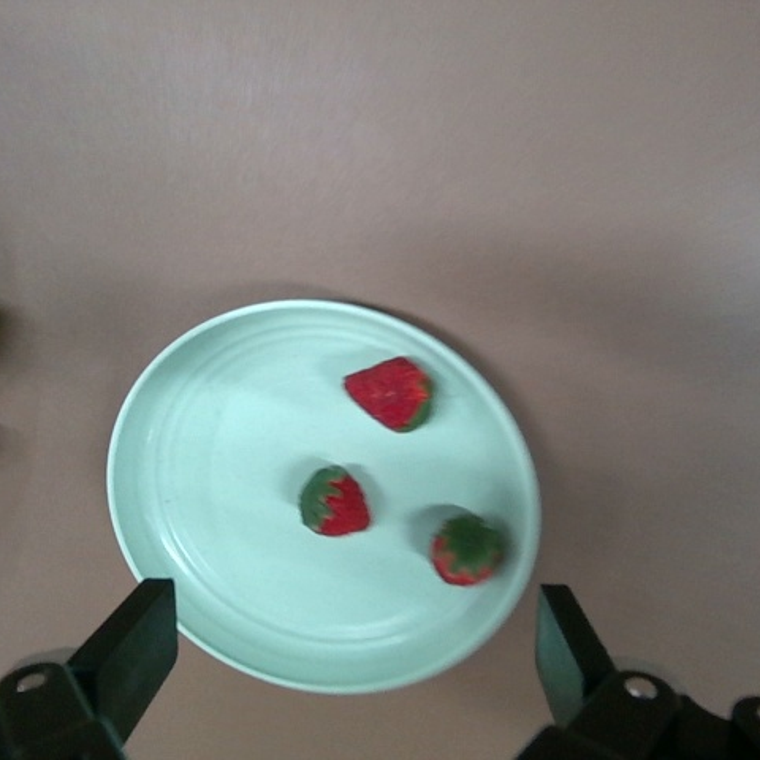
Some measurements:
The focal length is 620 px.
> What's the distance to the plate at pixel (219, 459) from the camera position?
That's 30.1 centimeters.
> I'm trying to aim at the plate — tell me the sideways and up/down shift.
I'd say 7.7 centimeters to the left and 1.4 centimeters up.
